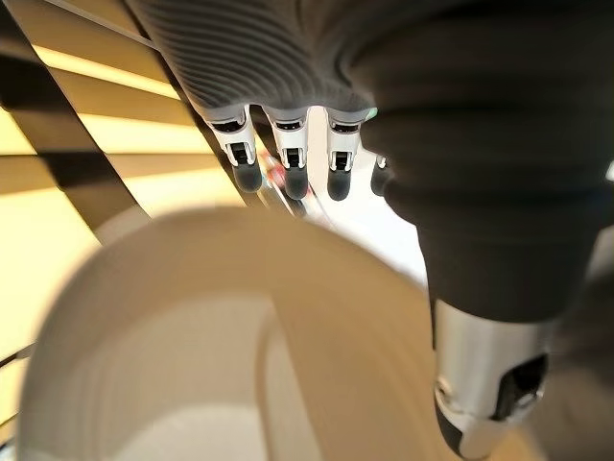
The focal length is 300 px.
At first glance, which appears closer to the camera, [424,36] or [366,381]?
[424,36]

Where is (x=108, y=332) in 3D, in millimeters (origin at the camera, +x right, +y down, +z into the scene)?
(-104, 43, 153)

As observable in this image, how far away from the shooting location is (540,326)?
6.1 centimetres

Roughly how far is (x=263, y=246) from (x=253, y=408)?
81 mm

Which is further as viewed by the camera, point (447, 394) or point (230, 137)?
point (230, 137)

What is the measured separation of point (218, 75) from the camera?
8.2cm

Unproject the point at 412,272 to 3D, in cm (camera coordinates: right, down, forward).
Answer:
(4.5, 1.1, 13.7)

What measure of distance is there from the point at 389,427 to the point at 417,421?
0.012 m

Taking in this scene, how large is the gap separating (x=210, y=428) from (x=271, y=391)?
35 millimetres

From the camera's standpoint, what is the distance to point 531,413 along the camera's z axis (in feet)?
0.493

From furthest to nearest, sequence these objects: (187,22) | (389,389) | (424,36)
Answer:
(389,389), (187,22), (424,36)

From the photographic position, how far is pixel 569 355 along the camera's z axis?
153mm

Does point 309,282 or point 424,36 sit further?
point 309,282

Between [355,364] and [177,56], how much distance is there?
134 millimetres

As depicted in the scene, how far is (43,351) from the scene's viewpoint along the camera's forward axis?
14.7 cm

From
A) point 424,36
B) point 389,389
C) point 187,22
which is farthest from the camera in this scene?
point 389,389

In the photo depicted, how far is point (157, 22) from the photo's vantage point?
0.225 ft

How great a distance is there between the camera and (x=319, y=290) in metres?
0.151

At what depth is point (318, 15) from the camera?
5.1cm

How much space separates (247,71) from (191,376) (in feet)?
0.473

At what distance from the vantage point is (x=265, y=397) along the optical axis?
0.150 metres

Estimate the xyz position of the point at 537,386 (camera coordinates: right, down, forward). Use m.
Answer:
(0.051, 0.032, 0.069)

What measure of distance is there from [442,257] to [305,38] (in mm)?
53
